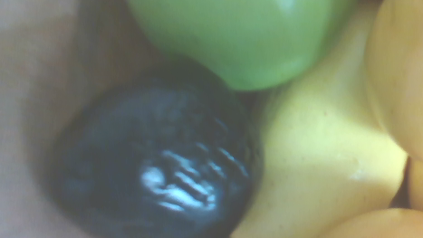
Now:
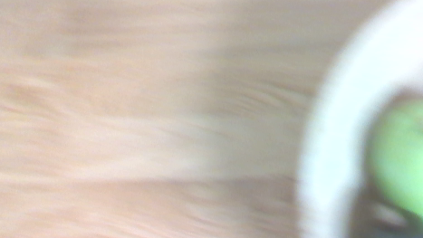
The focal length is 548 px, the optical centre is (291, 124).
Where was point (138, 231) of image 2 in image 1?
out of view
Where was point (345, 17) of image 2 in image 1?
out of view
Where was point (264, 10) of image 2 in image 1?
out of view
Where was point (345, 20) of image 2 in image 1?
out of view
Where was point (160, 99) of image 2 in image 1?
out of view
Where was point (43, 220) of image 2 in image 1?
out of view
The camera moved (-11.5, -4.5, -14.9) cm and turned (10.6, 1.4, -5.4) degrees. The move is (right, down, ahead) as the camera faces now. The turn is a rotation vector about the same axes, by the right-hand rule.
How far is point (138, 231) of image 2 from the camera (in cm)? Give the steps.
In image 1: out of view, so can't triangulate
Estimated depth ≈ 42.1 cm
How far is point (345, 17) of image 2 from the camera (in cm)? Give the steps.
In image 1: out of view, so can't triangulate
Estimated depth ≈ 45.7 cm
